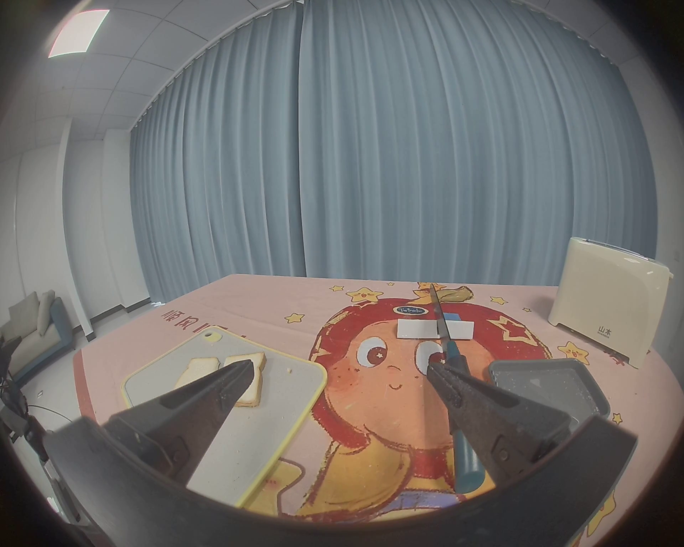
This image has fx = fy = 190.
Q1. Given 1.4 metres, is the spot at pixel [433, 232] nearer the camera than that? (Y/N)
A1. Y

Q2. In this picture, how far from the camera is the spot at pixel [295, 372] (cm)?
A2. 20.5 centimetres

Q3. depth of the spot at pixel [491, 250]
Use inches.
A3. 31.4 inches

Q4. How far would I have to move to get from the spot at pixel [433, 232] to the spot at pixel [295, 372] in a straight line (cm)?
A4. 90.8 centimetres

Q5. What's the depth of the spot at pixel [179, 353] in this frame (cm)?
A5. 21.8 centimetres

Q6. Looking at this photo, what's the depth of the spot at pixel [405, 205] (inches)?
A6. 34.6 inches

